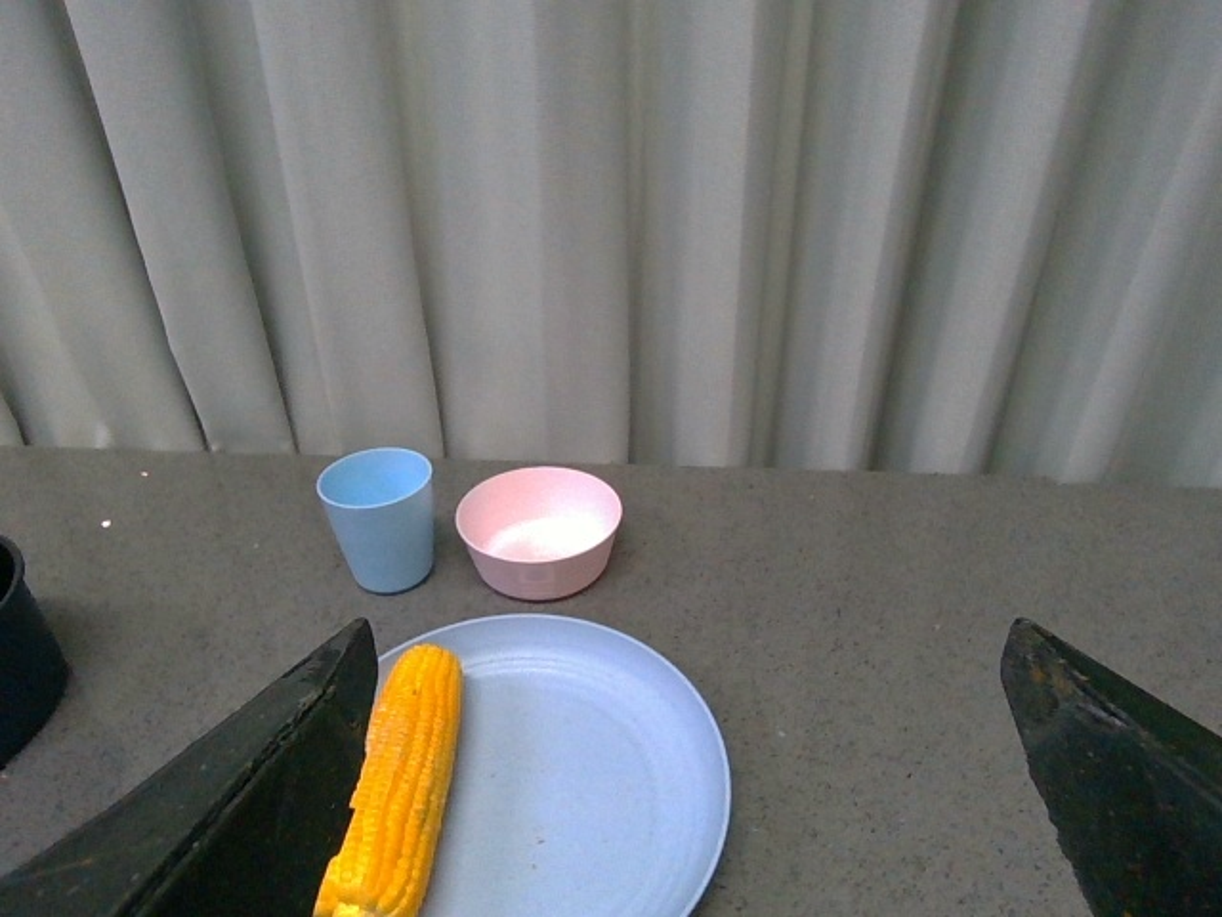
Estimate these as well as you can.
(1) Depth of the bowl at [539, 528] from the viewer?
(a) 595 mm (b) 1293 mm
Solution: (a)
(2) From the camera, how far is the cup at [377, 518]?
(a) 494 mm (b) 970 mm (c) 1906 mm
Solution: (a)
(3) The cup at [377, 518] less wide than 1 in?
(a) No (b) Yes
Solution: (a)
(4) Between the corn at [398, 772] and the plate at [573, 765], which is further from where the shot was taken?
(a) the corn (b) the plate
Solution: (b)
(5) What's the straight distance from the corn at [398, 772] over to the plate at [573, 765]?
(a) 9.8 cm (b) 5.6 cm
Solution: (a)
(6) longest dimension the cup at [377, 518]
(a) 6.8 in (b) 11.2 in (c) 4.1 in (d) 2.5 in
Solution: (c)
